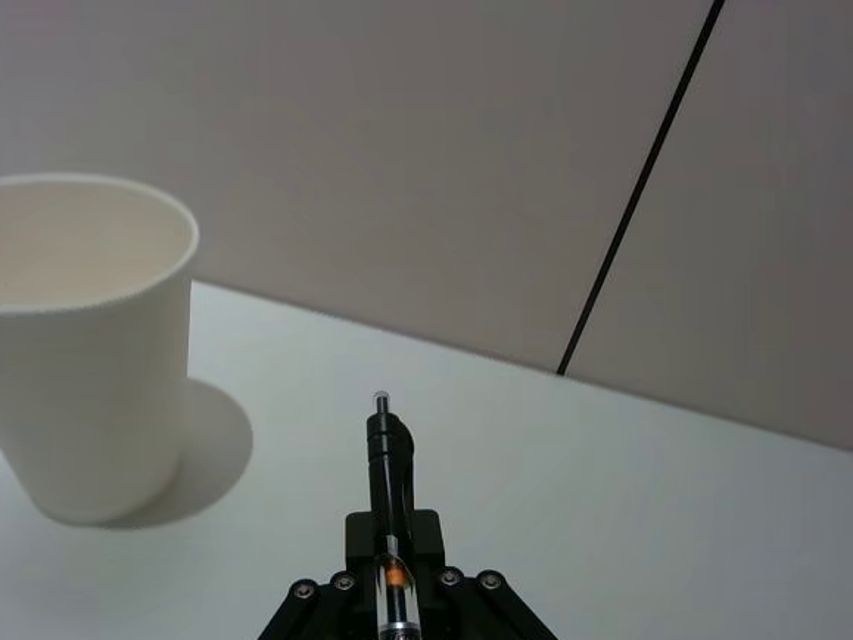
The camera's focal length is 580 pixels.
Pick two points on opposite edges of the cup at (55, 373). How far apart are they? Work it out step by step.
Actual size ≈ 13.7 cm
Endpoints: (55, 174), (55, 518)
Apparent size = 518 - 174 = 344 px
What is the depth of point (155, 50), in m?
0.301
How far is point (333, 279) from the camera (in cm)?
35.6
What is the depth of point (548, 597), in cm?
23.7
